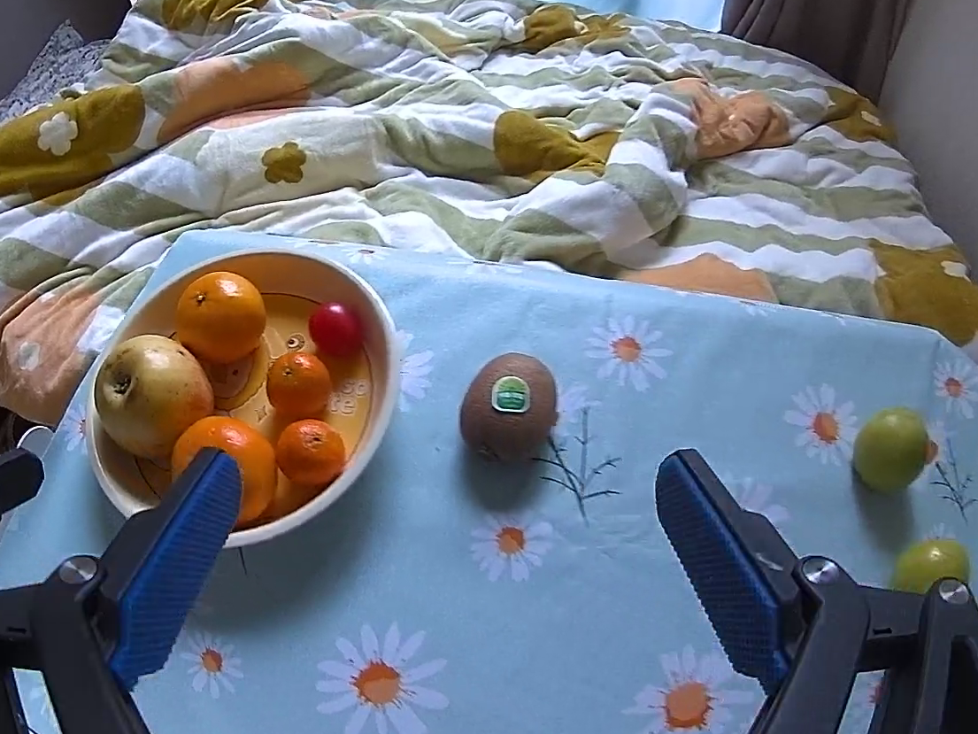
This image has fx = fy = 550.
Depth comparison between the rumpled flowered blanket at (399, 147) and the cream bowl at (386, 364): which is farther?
the rumpled flowered blanket

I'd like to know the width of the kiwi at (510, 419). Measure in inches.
1.9in

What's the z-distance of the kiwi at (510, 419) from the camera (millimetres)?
270mm

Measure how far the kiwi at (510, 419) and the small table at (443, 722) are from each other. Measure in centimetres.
15.9cm

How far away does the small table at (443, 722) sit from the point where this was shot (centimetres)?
20.3cm

